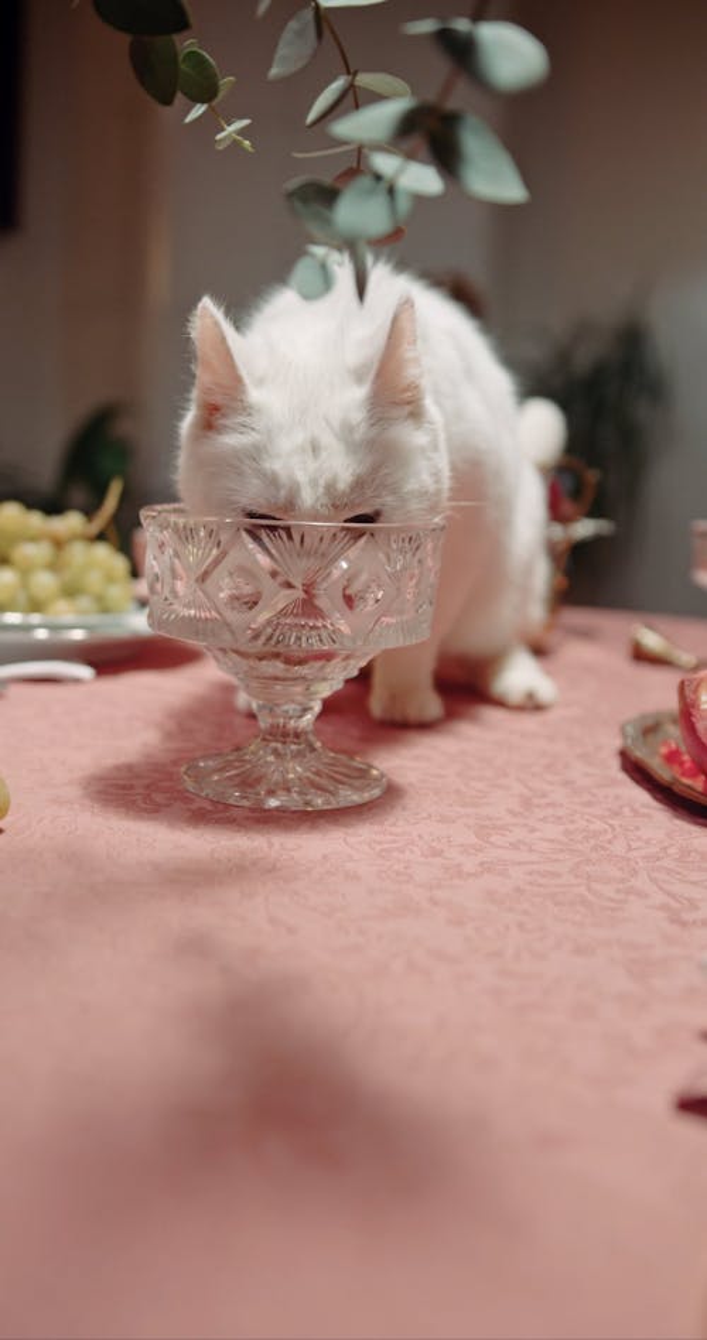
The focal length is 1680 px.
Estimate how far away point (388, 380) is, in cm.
78.4
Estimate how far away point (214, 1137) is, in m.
0.497
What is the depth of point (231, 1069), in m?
0.522
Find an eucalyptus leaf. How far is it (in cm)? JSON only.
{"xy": [475, 159], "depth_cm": 52.4}
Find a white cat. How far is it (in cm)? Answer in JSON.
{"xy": [386, 461], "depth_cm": 77.5}
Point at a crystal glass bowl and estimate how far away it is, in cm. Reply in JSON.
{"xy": [287, 635], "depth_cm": 70.0}
